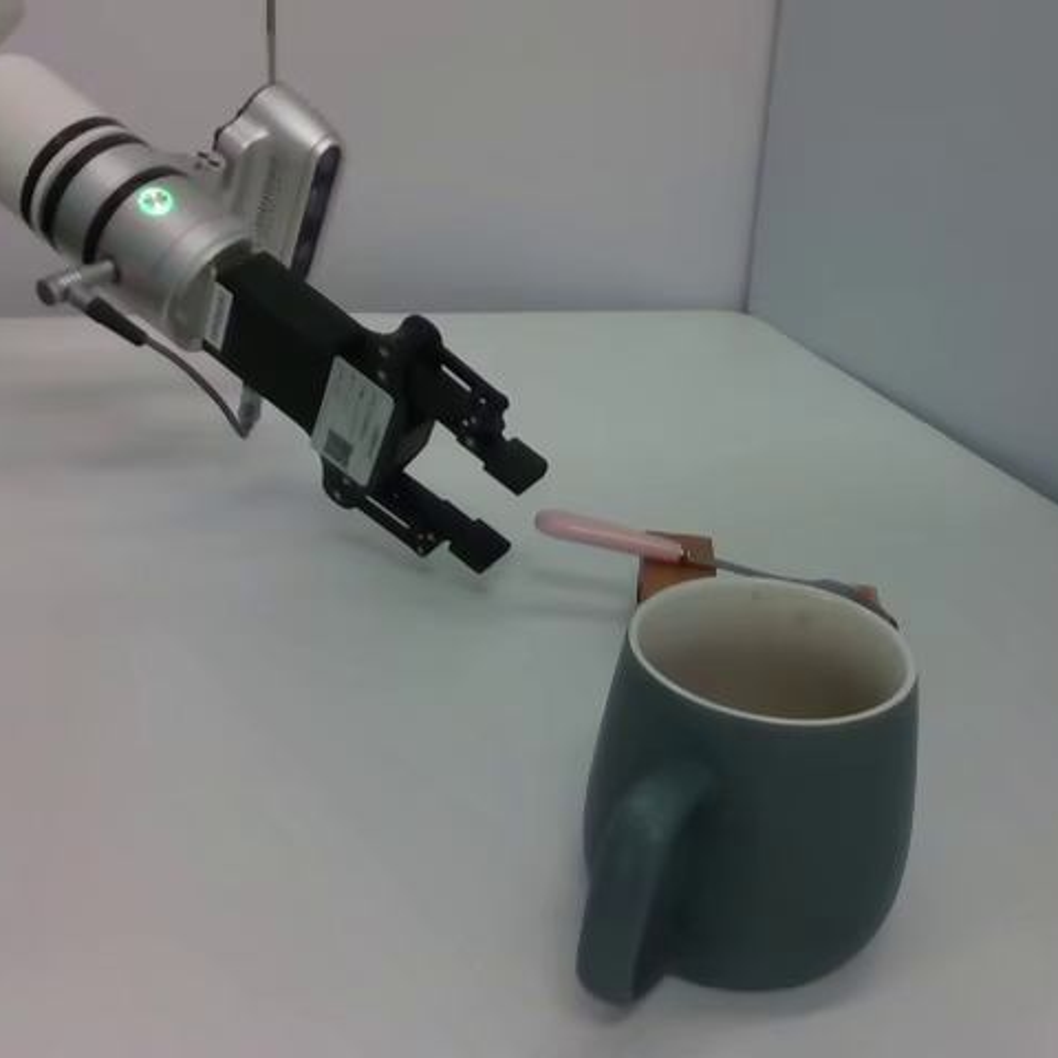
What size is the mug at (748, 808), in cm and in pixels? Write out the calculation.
True span ≈ 11.4 cm
Edge pixels: (740, 988), (760, 582)
Apparent span = sqrt((760 - 740)^2 + (988 - 582)^2) = 406 px
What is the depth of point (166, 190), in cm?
53.6
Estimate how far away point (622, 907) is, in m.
0.313
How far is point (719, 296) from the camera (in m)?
1.016
